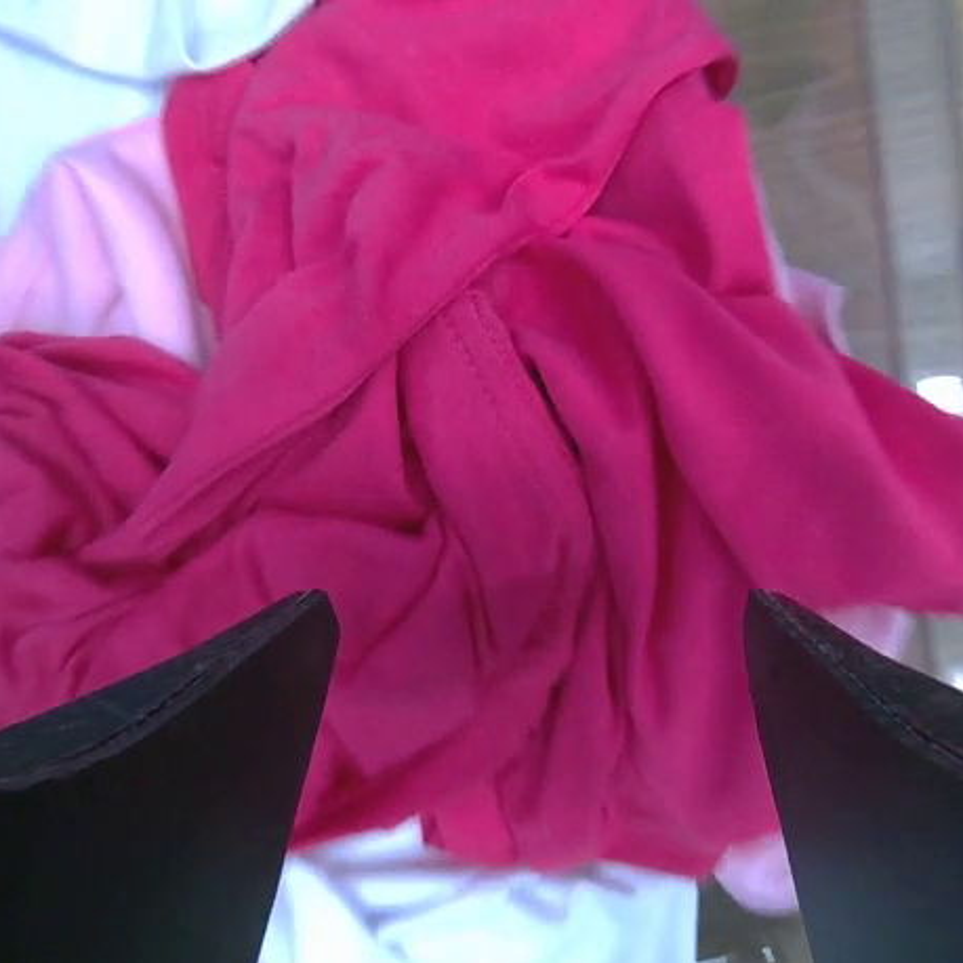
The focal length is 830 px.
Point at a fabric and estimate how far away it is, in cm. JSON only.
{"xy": [514, 404], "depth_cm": 18.6}
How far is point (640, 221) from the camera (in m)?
0.203
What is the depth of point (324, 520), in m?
0.189
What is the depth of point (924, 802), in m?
0.077
